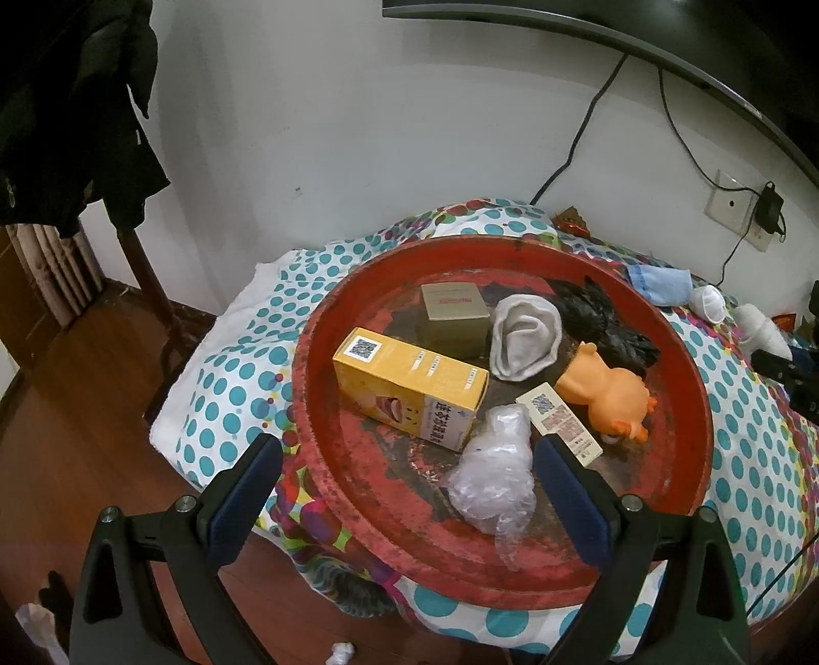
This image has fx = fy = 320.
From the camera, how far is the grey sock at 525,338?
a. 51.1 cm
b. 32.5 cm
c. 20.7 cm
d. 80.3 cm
c
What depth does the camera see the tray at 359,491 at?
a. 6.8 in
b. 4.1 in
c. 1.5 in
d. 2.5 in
a
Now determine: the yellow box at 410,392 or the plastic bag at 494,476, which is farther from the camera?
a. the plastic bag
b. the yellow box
b
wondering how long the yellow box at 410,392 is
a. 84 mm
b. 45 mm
a
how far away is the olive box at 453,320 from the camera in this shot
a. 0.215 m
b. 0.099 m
a
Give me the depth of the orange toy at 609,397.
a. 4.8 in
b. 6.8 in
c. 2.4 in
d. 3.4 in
b
